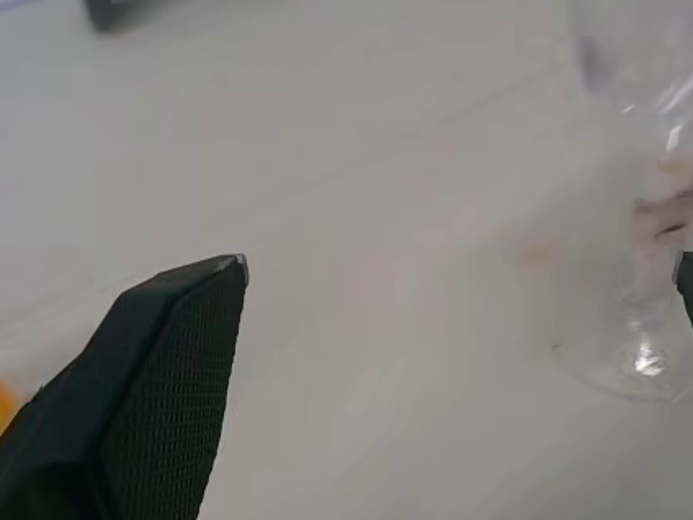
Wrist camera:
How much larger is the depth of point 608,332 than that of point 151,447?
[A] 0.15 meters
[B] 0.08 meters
[A]
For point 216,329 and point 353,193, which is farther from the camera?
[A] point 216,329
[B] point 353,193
[B]
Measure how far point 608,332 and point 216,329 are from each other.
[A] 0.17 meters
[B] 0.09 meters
[A]
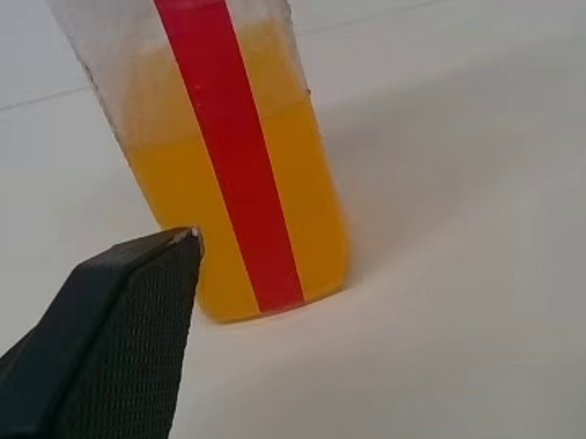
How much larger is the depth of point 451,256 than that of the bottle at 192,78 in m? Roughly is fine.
0.04 meters.
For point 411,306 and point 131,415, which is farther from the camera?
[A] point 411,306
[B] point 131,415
[A]
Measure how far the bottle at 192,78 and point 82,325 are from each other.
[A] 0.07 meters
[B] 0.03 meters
[A]
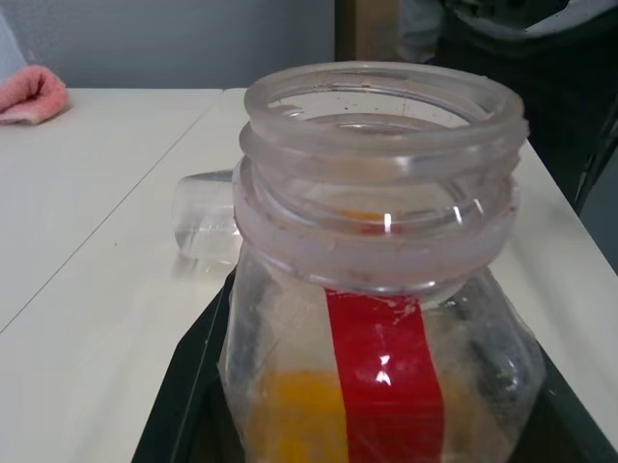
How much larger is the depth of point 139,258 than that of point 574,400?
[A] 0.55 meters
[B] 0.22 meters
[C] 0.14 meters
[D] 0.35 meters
[B]
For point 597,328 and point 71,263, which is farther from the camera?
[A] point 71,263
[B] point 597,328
[A]
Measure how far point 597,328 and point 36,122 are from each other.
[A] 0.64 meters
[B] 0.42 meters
[A]
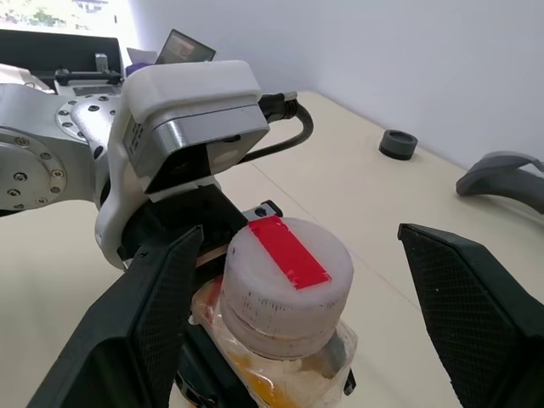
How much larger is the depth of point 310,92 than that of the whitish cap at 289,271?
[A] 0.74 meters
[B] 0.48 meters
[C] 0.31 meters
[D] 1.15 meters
[A]
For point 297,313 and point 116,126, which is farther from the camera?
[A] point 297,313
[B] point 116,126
[B]
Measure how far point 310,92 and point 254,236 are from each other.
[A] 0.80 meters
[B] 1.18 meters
[A]
